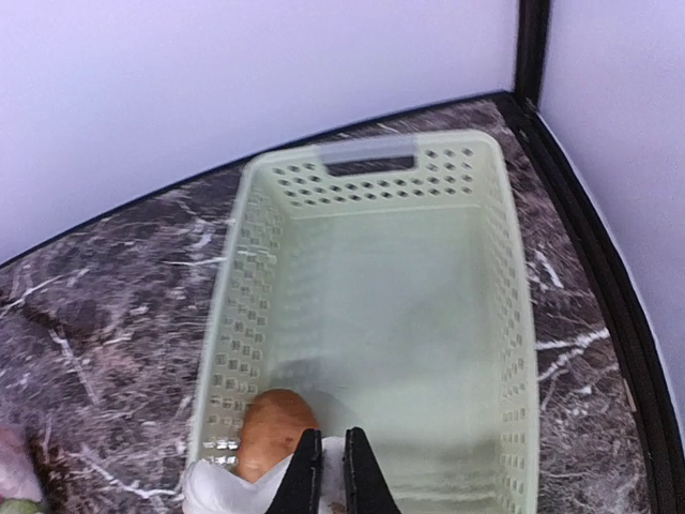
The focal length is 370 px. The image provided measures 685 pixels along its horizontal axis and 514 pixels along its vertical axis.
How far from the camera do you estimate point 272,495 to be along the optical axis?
4.03 inches

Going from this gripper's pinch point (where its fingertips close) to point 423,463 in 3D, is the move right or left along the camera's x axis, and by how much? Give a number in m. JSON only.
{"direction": "right", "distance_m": 0.066}

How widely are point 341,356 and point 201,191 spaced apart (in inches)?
11.05

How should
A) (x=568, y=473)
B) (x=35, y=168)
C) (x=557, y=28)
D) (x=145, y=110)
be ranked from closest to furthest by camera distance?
(x=568, y=473) < (x=557, y=28) < (x=145, y=110) < (x=35, y=168)

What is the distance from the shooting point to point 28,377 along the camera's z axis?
386mm

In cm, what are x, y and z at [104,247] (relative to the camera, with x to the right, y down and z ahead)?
(-32.3, -1.4, 45.0)

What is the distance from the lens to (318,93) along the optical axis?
1.330 ft

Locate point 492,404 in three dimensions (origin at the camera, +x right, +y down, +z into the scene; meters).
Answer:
(0.120, 0.109, 0.242)

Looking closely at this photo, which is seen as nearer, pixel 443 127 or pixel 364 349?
pixel 364 349

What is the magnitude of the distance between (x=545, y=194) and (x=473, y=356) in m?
0.176

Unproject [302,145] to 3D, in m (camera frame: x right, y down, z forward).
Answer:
(-0.037, -0.137, 0.433)

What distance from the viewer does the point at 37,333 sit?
418mm

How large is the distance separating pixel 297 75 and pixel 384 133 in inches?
4.76

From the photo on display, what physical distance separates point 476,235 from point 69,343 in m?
0.501

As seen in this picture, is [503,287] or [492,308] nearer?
[503,287]

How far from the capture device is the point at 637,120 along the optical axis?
0.222 m

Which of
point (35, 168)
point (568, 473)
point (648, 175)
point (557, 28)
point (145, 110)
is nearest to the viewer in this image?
point (568, 473)

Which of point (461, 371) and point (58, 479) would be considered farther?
point (58, 479)

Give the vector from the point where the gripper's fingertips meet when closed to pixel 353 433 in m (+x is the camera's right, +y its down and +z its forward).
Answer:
(0.005, -0.006, -0.005)

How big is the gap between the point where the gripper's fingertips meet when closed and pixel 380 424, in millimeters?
184

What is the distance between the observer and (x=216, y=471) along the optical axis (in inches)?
4.14

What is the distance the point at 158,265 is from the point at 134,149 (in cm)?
16.8

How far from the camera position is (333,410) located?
0.273 metres

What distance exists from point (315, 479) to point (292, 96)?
41.3 cm

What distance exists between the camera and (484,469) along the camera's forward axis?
22.1 cm

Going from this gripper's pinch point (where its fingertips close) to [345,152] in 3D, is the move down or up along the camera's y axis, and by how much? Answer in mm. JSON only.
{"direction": "up", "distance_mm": 137}

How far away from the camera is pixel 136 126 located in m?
0.400
